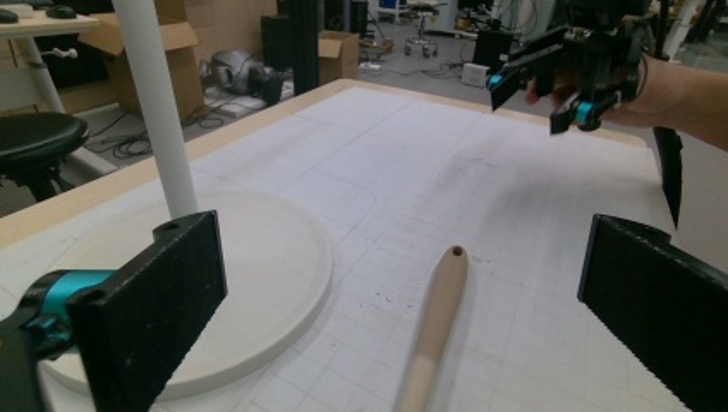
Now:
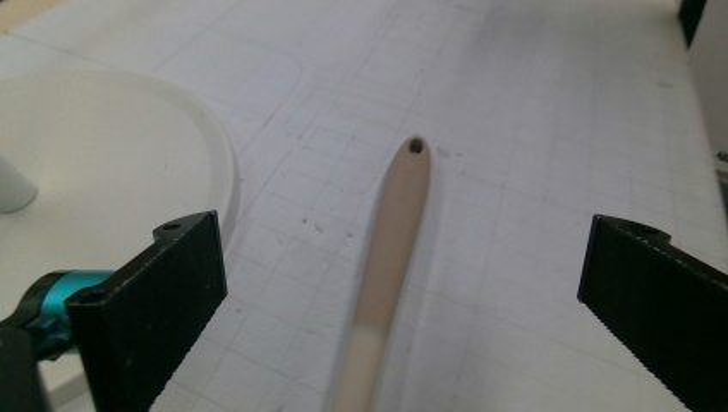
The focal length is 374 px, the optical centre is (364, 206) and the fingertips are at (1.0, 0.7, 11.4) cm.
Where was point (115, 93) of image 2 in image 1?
[254, 204]
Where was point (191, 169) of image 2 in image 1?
[304, 254]
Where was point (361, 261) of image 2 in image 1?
[418, 323]
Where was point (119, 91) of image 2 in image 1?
[256, 203]
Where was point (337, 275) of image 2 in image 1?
[401, 330]
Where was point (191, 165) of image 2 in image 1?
[304, 252]
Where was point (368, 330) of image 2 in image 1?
[425, 358]
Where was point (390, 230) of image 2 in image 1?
[439, 302]
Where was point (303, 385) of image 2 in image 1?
[377, 396]
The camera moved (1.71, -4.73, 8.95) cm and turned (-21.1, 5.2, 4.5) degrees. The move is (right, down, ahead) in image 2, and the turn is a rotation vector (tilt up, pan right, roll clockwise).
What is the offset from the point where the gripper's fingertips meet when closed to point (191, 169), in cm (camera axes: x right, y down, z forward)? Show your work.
In image 1: (304, 254)
Lens distortion: small
With the camera's turn undone = (304, 254) rotated by (21.1, -5.2, -4.5) degrees = (265, 120)
Shift in x = 265 - 191 = 74 px
Pixels from centre = 265 - 364 = -99 px
Depth = (focal length × move right - pixels from centre × move ahead) / shift = (374 × 1.71 - (-99) × 8.95) / 74 = (639.54 - (-886.05)) / 74 = 1525.59 / 74 = 20.6 cm
Right of the camera = (x - centre x) × depth / focal length = (191 - 364) × 20.6 / 374 = -9.5 cm
Down from the camera = (y - centre y) × depth / focal length = (169 - 206) × 20.6 / 374 = -2.0 cm
From the fingertips = (right, down, depth) - fingertips = (-9.5, -2.0, 20.6) - (1.0, 0.7, 11.4) = (-10.5, -2.7, 9.2) cm
Between the fingers? no
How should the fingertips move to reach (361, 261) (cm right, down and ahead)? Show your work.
In image 1: (418, 323)
Lens distortion: small
With the camera's turn undone = (418, 323) rotated by (21.1, -5.2, -4.5) degrees = (385, 178)
Shift in y = 178 - 261 = -83 px
Pixels from centre = 178 - 206 = -28 px
Depth = (focal length × move down - pixels from centre × move ahead) / shift = (374 × (-4.73) - (-28) × 8.95) / (-83) = (-1769.02 - (-250.6)) / (-83) = -1518.42 / (-83) = 18.3 cm
Right of the camera = (x - centre x) × depth / focal length = (361 - 364) × 18.3 / 374 = -0.1 cm
Down from the camera = (y - centre y) × depth / focal length = (261 - 206) × 18.3 / 374 = 2.7 cm
From the fingertips = (right, down, depth) - fingertips = (-0.1, 2.7, 18.3) - (1.0, 0.7, 11.4) = (-1.1, 2.0, 6.9) cm
Between the fingers? no
